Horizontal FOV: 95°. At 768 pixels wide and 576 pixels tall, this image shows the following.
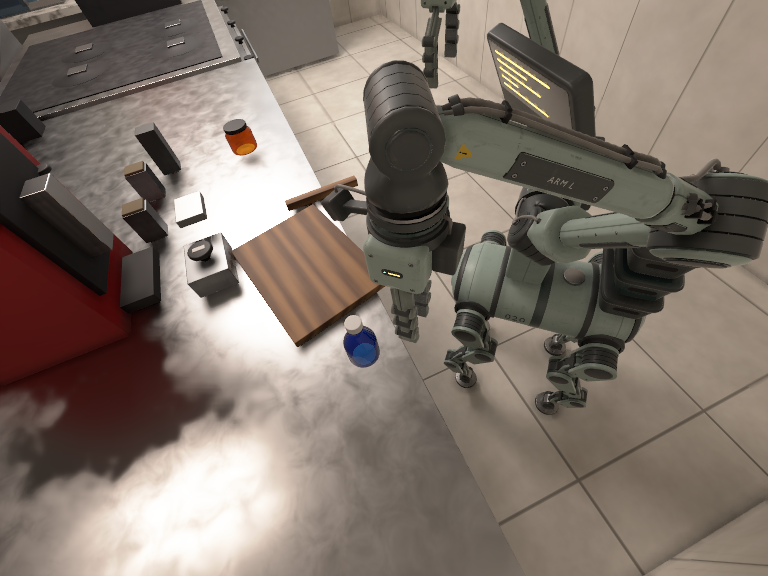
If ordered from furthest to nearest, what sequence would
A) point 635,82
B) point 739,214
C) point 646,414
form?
point 635,82 > point 646,414 > point 739,214

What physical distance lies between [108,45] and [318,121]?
1.46 meters

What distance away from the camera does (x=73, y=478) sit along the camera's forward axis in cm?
65.5

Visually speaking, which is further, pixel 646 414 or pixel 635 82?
pixel 635 82

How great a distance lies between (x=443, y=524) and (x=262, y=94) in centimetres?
163.8

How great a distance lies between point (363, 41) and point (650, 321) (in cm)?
405.4

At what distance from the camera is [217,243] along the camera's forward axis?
895mm

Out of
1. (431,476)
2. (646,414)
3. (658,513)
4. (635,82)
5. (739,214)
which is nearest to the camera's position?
(739,214)

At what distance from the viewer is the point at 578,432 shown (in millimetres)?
1412

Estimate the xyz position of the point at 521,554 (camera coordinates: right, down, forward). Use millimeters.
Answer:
(474, 920, 1213)

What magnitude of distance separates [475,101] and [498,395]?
4.925 feet

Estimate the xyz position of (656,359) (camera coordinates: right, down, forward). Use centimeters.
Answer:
(119.7, 31.4, 154.4)

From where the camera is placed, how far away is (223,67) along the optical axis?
5.623ft

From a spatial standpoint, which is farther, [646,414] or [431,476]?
[646,414]

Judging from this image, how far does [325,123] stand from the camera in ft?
9.98

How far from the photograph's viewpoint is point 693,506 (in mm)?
1234

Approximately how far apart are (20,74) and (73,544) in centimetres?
254.7

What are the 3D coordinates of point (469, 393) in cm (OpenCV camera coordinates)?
(37.8, 46.6, 155.3)

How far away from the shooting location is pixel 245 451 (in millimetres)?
647

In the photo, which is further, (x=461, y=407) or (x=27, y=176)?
(x=461, y=407)

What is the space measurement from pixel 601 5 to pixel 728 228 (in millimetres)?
2331

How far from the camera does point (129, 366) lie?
2.569 ft

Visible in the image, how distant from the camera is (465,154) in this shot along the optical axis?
0.749 ft
